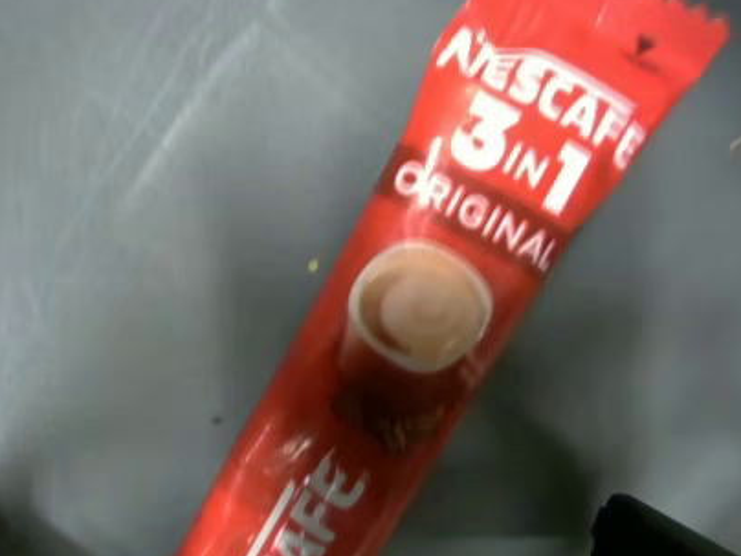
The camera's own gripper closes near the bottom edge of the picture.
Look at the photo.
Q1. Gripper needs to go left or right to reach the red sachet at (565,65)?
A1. right

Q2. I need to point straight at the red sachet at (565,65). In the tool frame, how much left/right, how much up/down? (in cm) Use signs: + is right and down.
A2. (3.3, -6.8)

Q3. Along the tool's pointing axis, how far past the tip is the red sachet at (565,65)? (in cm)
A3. 0.6

